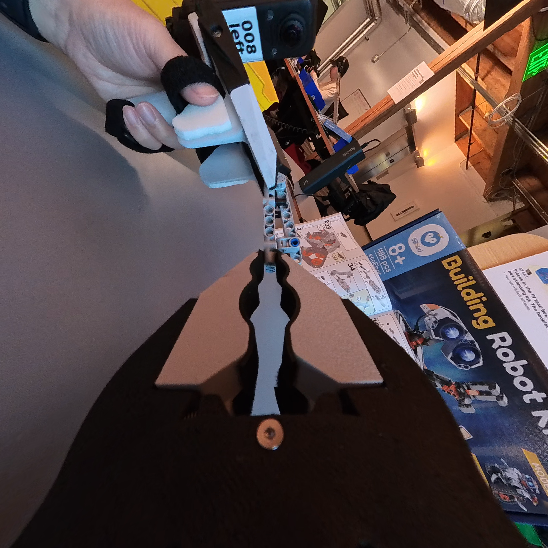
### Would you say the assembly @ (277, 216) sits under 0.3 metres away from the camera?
yes

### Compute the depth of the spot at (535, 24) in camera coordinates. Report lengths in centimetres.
around 246.6 centimetres

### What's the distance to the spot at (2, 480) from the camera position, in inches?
around 3.8 inches

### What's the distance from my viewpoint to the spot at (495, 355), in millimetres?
around 244 millimetres

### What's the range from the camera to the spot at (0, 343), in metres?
around 0.110 metres

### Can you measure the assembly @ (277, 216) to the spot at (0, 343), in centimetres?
around 16.2 centimetres

